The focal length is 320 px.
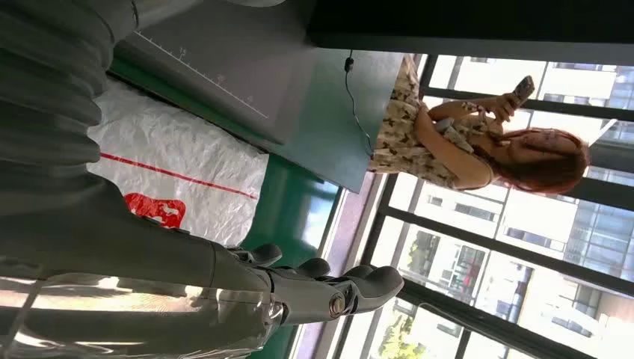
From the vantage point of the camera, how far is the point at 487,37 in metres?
0.326

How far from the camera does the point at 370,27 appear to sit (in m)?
0.389

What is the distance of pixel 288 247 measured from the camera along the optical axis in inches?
25.87

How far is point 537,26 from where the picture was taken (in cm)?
30.3

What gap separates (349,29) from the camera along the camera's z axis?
0.401 meters

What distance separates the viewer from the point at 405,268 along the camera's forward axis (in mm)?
2653

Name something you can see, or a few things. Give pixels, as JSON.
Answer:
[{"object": "seated person", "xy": [463, 143]}]
